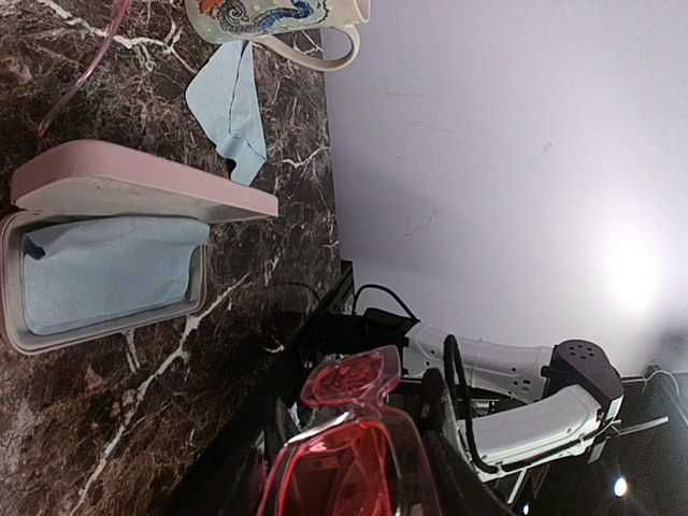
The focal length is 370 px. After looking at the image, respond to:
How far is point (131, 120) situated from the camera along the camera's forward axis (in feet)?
0.683

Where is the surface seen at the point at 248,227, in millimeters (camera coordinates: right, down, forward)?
(-87, -33, 367)

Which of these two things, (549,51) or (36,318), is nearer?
(36,318)

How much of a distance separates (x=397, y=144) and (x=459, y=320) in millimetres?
375

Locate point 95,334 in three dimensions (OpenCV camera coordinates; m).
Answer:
(-0.134, 0.042, 0.174)

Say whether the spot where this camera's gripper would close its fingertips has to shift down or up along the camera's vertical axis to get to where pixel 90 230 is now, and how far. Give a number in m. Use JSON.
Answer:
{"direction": "up", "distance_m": 0.069}

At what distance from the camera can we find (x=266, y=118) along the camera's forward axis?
1.284ft

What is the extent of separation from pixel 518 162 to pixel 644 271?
14.44 inches

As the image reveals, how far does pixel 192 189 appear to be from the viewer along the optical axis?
0.156 metres

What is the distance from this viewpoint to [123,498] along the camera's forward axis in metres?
0.186

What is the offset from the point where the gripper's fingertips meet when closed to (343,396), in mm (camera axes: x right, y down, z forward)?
(1, -4, 38)

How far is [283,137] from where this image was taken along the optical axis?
0.436m

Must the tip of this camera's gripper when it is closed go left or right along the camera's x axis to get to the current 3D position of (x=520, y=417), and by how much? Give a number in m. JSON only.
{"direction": "right", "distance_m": 0.174}

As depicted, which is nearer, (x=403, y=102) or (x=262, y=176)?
(x=262, y=176)

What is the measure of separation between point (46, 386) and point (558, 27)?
2.737 ft

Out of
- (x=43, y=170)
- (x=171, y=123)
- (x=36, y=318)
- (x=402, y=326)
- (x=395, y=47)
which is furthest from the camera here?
(x=395, y=47)

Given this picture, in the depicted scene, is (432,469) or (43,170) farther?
(43,170)

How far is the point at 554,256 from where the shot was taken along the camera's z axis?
2.082ft

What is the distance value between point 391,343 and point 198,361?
282mm

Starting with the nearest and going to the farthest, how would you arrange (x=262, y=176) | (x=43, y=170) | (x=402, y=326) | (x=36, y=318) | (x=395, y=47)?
(x=43, y=170)
(x=36, y=318)
(x=262, y=176)
(x=402, y=326)
(x=395, y=47)

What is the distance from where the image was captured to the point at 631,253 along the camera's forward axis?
22.83 inches

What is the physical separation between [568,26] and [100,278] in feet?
2.579

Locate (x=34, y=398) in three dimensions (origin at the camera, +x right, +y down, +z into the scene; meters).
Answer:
(-0.158, 0.073, 0.140)

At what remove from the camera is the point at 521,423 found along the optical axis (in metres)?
0.292

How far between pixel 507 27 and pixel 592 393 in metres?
0.613

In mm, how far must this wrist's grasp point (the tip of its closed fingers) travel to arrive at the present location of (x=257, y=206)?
157

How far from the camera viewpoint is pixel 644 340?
0.614 m
